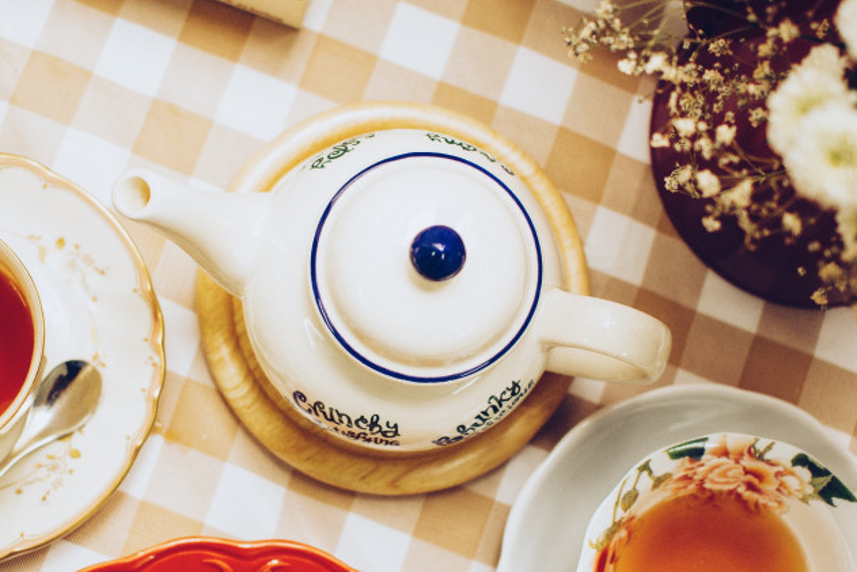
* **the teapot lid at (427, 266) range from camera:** 31.3 centimetres.
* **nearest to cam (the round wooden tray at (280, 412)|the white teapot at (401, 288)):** The white teapot.
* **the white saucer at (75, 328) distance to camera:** 40.6 centimetres.
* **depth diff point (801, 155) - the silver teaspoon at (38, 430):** -12.5 centimetres.
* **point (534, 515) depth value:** 41.4 centimetres.
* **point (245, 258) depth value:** 34.7 centimetres.
